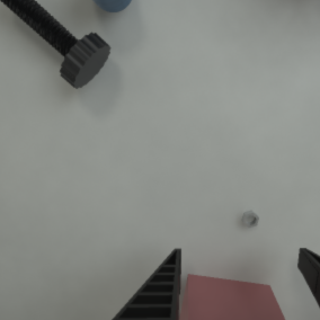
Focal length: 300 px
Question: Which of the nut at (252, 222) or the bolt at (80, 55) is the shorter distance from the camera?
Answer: bolt

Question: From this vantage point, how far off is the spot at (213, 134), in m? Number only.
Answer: 0.181

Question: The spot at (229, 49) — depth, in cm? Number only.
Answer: 17.1

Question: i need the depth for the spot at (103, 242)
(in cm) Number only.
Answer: 20.1

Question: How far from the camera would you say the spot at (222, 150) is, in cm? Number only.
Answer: 18.2

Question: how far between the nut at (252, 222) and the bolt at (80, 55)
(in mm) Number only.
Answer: 138

